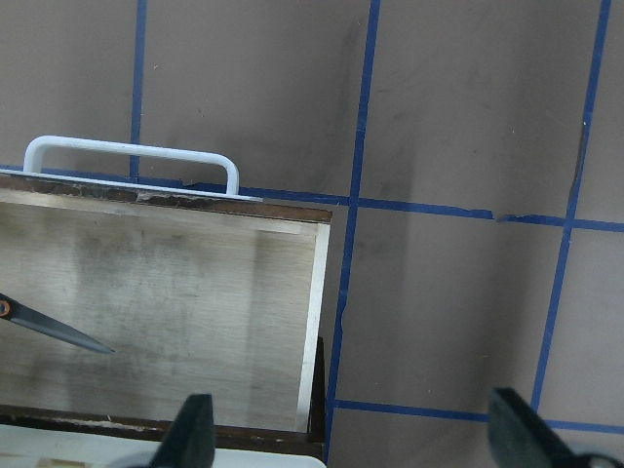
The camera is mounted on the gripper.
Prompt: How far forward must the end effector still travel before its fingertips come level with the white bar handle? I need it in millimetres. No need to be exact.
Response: 202 mm ahead.

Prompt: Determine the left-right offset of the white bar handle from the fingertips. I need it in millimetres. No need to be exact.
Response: I'd say 226 mm left.

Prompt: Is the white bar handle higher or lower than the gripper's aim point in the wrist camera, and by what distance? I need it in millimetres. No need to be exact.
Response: That's 109 mm up, gripper frame.

